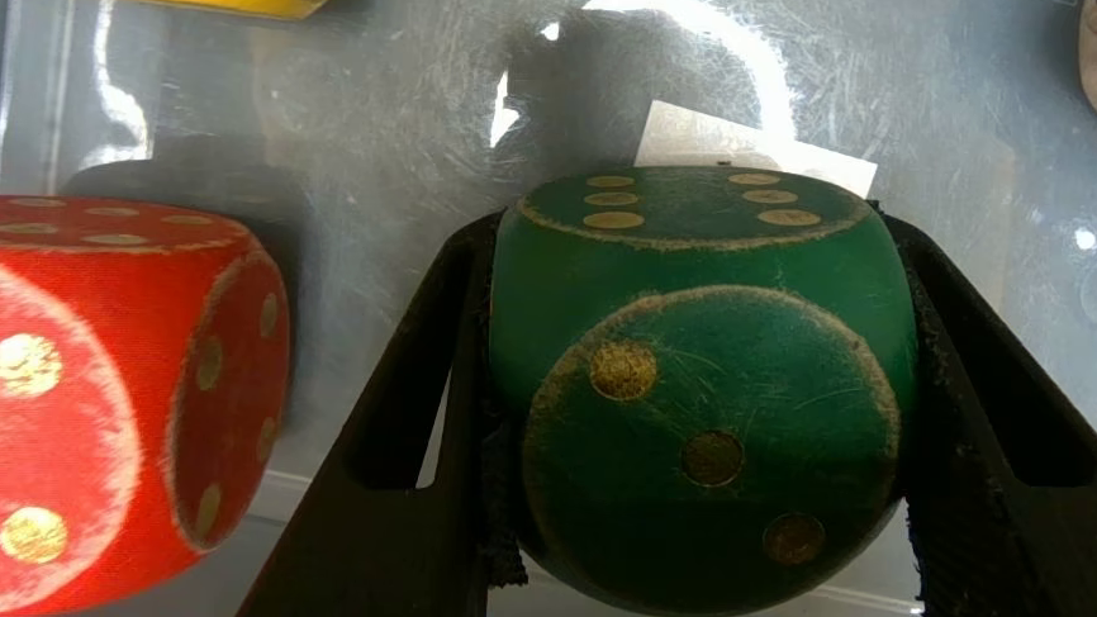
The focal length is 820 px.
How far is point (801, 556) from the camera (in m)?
0.083
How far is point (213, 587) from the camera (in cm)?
14.3
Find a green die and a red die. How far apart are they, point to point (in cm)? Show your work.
Green die: pixel (703, 326), depth: about 7.6 cm
Red die: pixel (44, 336), depth: about 9.5 cm
Offset in the image plane: about 7.5 cm
Depth offset = 9.5 - 7.6 = 1.9 cm
Distance = sqrt(offset in the image plane^2 + depth offset^2) = sqrt(7.5^2 + 1.9^2) = 7.7 cm
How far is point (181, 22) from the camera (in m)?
0.134
